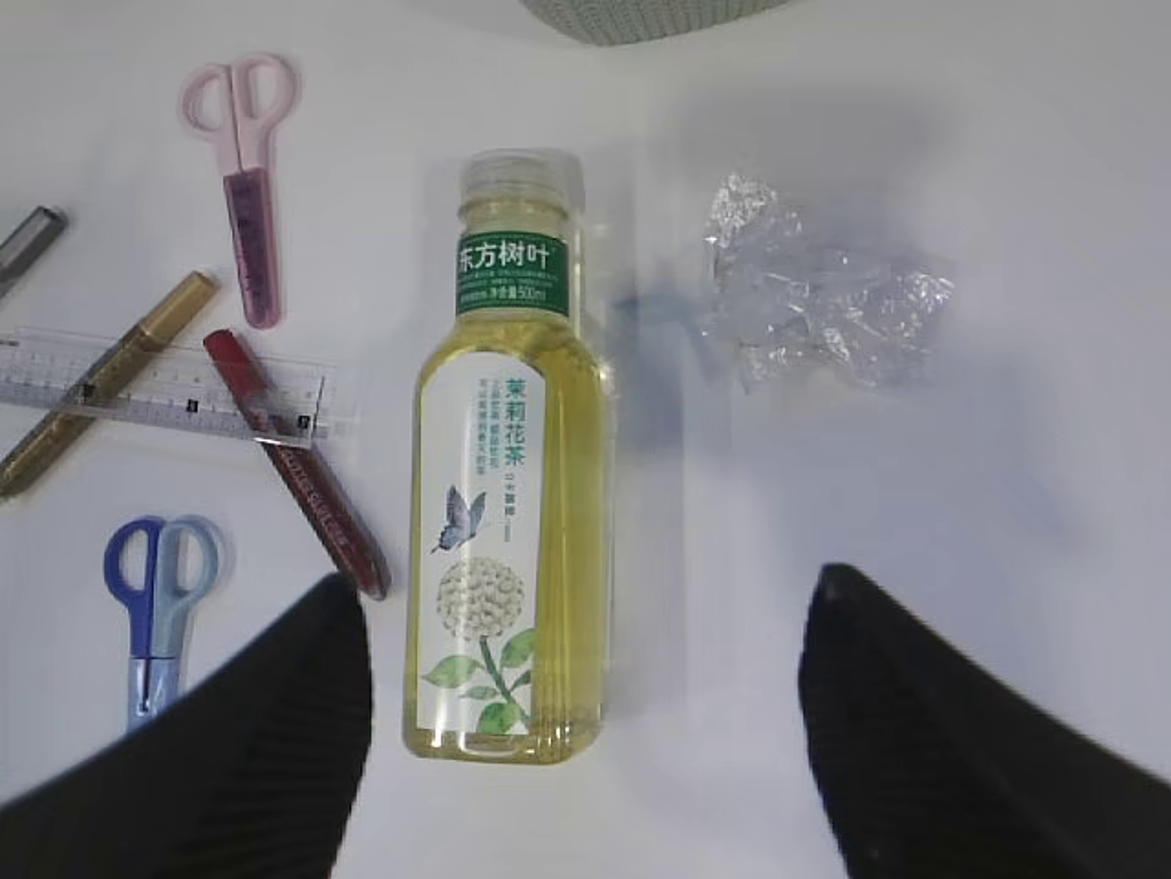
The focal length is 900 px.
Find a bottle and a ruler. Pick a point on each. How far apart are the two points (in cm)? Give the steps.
Bottle: at (509, 535), depth ≈ 28.2 cm
Ruler: at (180, 392), depth ≈ 37.8 cm
Difference across the image ≈ 15.3 cm
Depth difference = 37.8 - 28.2 = 9.6 cm
Total distance = √(difference across the image² + depth difference²) = √(15.3² + 9.6²) = 18.1 cm
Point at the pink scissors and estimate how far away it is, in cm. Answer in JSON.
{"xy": [242, 136], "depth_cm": 39.6}
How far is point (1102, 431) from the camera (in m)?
0.31
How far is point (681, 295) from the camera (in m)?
0.34
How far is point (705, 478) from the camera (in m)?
0.33
